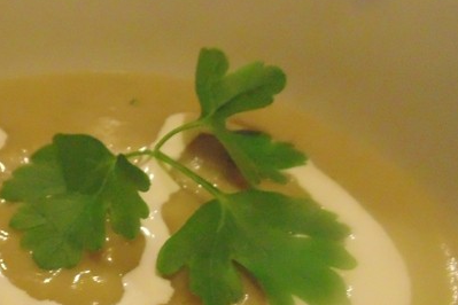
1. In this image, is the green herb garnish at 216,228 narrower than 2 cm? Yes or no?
No
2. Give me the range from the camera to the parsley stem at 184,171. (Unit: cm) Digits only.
18.6
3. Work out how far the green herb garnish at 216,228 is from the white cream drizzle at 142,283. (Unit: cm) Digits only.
1.4
